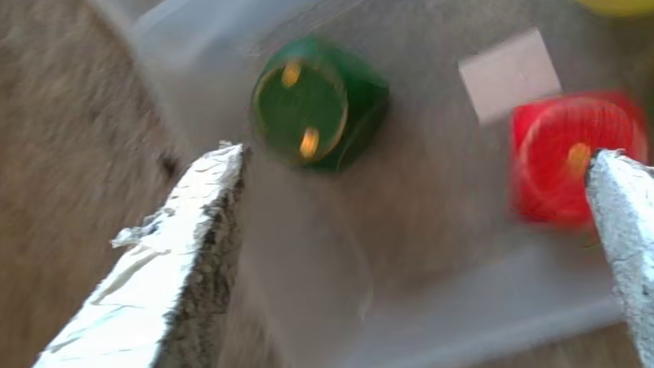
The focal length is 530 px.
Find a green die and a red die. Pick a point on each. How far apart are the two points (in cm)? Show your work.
Green die: at (317, 102), depth ≈ 24.1 cm
Red die: at (573, 154), depth ≈ 22.2 cm
Offset across the image ≈ 11.4 cm
Depth offset = 24.1 − 22.2 = 1.9 cm
Distance = √(offset across the image² + depth offset²) = √(11.4² + 1.9²) = 11.6 cm
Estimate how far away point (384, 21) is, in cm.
27.7
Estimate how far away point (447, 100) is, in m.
0.28
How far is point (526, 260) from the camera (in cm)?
27.7
